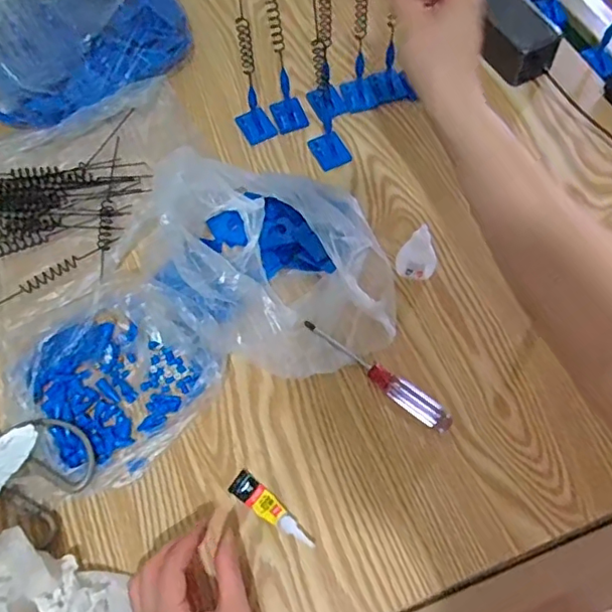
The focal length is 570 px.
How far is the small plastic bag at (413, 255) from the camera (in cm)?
50.5
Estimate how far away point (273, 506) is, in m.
0.441
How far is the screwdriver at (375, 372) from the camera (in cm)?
48.6
